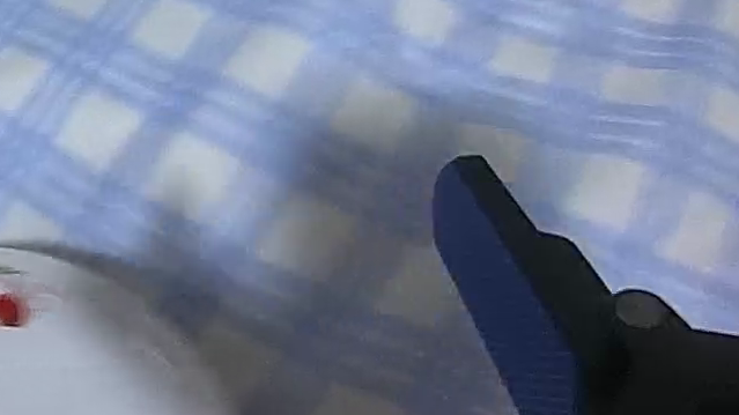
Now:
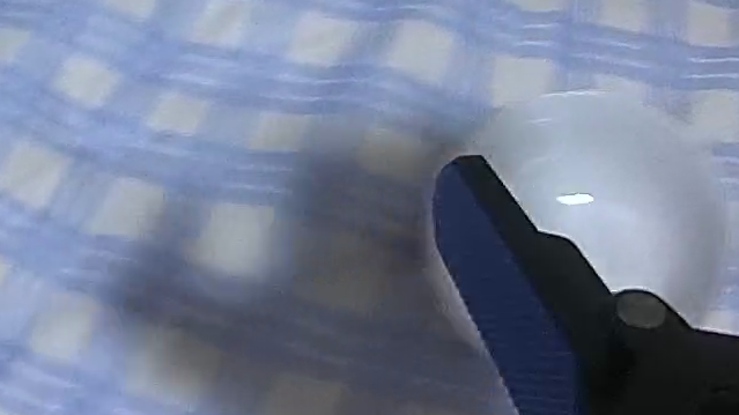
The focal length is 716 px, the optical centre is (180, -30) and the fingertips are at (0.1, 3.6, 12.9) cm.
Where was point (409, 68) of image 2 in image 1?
[735, 34]
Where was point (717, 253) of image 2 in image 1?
out of view
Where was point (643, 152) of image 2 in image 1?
out of view
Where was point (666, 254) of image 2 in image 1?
out of view
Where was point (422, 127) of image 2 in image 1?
out of view
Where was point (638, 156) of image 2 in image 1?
out of view
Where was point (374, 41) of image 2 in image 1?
[700, 3]
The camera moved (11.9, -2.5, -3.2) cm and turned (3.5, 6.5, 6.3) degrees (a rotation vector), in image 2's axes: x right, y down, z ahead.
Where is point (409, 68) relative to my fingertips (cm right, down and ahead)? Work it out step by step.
Match in image 1: (735, 34)
Lens distortion: too large to triangulate
Depth ~ 30.5 cm
Right of the camera ~ 10.2 cm
Down from the camera ~ 4.4 cm
From the fingertips = (right, down, depth) - fingertips = (10.2, 4.4, 30.5) - (0.1, 3.6, 12.9) = (10.1, 0.8, 17.6) cm
Between the fingers? no
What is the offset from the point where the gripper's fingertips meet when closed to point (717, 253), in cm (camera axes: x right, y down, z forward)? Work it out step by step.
Match in image 1: out of view, so can't triangulate
Depth ~ 19.6 cm
Right of the camera ~ 20.1 cm
Down from the camera ~ 10.6 cm
From the fingertips = (right, down, depth) - fingertips = (20.1, 10.6, 19.6) - (0.1, 3.6, 12.9) = (20.0, 7.0, 6.7) cm
Between the fingers? no
